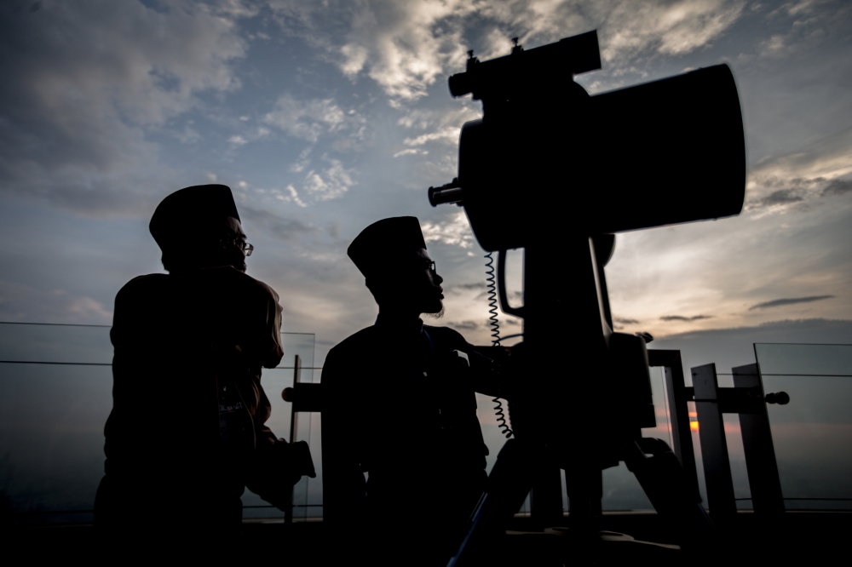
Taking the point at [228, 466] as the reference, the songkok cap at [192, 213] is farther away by twenty-five centimetres.
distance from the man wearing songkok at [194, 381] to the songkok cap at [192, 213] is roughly fifty-three centimetres
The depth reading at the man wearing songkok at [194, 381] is one hundred twenty-five centimetres.
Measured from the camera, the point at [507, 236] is eighty-nine centimetres away.
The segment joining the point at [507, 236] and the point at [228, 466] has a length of ninety-one centimetres.
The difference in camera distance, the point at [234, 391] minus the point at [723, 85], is fifty-four centimetres.
